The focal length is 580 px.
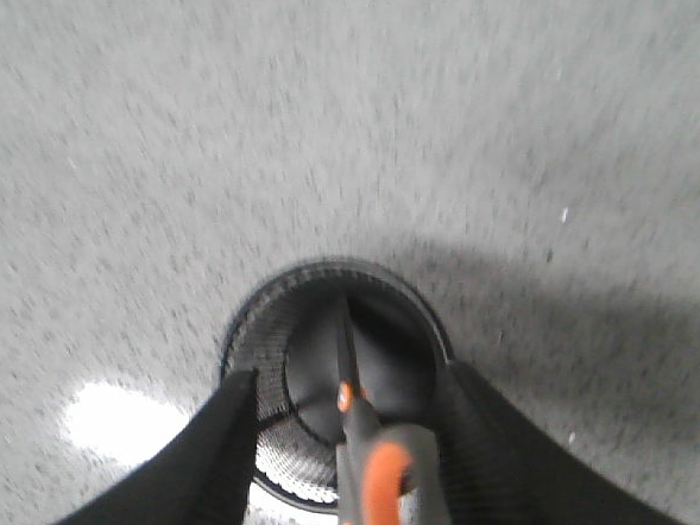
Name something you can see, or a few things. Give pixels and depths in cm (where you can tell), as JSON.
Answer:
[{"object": "bucket", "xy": [277, 336]}, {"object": "scissors", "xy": [383, 479], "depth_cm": 10.8}]

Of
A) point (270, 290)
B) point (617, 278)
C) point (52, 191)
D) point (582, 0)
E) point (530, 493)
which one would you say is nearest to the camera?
point (530, 493)

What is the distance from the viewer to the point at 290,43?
0.335 meters

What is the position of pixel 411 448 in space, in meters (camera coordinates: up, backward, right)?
(-0.035, -0.110, 0.012)

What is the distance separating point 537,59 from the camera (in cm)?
31.6

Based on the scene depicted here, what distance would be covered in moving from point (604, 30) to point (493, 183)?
10.3 cm

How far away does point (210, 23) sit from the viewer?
0.343m

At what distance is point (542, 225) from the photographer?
303 mm

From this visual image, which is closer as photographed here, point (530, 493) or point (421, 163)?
point (530, 493)

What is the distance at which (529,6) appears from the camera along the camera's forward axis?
1.052ft

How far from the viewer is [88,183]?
337 mm

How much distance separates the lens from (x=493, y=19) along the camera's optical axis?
0.322 meters

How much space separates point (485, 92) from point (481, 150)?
0.109ft

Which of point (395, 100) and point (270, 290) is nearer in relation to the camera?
point (270, 290)

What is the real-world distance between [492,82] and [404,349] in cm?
15.3

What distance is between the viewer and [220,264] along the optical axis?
0.321 metres

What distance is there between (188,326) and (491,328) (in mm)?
161

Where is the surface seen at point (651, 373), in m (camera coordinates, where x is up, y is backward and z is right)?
(-0.054, -0.286, 0.147)
